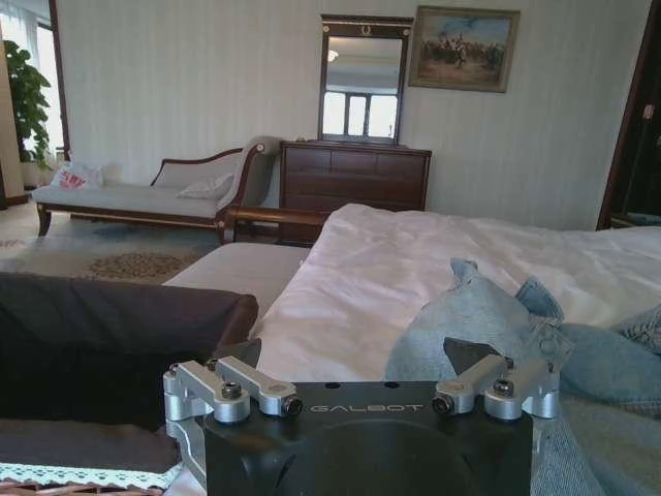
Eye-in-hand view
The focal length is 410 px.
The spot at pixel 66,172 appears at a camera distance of 3.24 meters.
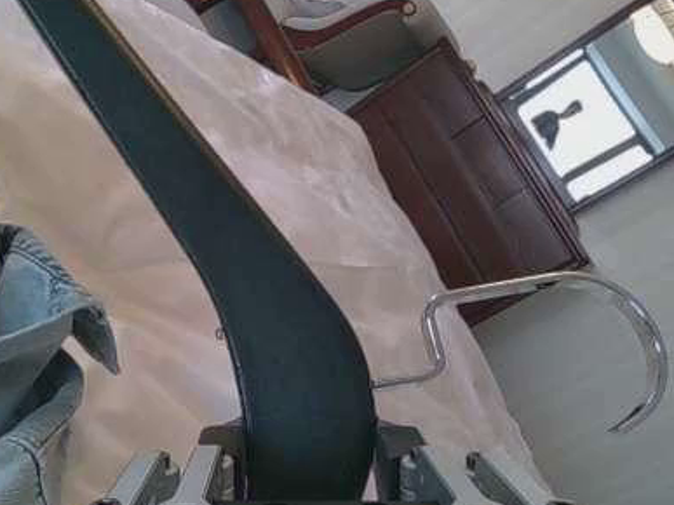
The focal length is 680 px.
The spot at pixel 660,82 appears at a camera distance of 3.21 meters.
